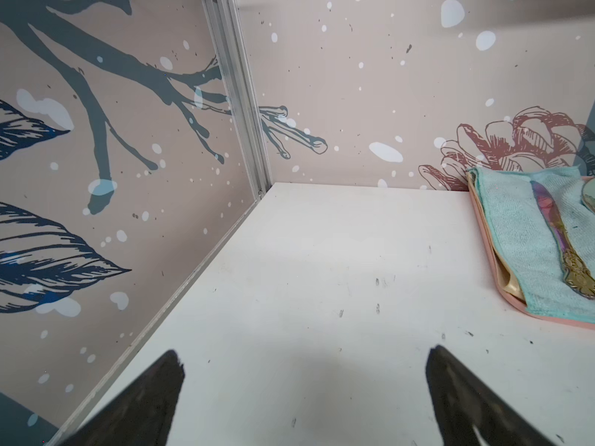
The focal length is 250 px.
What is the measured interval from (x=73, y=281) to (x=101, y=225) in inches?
2.44

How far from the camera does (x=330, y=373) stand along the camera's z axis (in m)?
0.228

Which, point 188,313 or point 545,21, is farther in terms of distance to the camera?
point 545,21

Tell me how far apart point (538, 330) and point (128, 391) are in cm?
31.6

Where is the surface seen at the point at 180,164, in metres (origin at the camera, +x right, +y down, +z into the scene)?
(-0.180, -0.084, 0.386)

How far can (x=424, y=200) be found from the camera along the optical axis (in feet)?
1.358

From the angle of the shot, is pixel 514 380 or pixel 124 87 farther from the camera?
pixel 124 87

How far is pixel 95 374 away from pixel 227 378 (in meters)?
0.187

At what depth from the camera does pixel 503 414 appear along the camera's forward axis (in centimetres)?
6.4

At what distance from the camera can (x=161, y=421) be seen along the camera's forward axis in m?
0.086

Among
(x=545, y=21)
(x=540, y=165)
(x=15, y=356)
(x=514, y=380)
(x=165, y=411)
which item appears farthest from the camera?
(x=540, y=165)

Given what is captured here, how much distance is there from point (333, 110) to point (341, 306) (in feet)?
1.113

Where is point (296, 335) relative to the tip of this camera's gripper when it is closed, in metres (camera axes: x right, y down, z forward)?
(-0.002, 0.060, 0.166)

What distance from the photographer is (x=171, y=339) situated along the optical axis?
280 mm

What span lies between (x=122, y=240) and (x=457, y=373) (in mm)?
361

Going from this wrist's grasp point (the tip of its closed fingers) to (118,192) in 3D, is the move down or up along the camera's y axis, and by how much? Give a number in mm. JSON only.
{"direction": "up", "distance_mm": 84}

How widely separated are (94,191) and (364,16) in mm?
434

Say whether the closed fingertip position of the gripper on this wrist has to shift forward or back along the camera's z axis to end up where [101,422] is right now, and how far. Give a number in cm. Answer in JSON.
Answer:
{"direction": "back", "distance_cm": 3.0}

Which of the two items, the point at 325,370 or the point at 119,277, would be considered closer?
the point at 325,370

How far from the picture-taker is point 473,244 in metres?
0.322

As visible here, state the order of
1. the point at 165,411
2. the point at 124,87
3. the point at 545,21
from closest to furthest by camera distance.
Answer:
the point at 165,411 → the point at 124,87 → the point at 545,21

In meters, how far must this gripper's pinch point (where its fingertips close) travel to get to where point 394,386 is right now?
0.163

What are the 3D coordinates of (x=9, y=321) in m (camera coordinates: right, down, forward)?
(-0.261, 0.084, 0.232)

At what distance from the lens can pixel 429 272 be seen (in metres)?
0.299

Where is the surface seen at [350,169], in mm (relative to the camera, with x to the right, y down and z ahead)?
(108, -104, 511)

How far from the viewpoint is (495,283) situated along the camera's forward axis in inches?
10.79

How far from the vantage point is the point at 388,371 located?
0.222 metres
